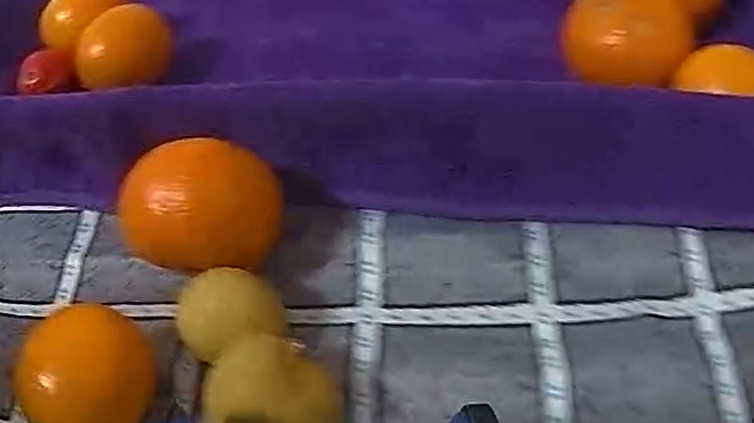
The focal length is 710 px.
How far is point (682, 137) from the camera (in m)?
0.155
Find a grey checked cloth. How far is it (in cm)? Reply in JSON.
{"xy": [532, 380], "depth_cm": 15.0}
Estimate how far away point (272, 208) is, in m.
0.169
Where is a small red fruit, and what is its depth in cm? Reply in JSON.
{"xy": [46, 73], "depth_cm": 22.6}
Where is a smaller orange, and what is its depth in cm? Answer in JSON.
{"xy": [86, 376], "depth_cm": 14.2}
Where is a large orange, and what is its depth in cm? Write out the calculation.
Pixel: (203, 202)
Edge pixels: (117, 205), (283, 205)
Size in pixels = 283 - 117 = 166 px
Actual size ≈ 4.0 cm
Distance = focal length × actual size / size in pixels = 710 × 4.0 / 166 = 17.1 cm
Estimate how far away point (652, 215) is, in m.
0.168
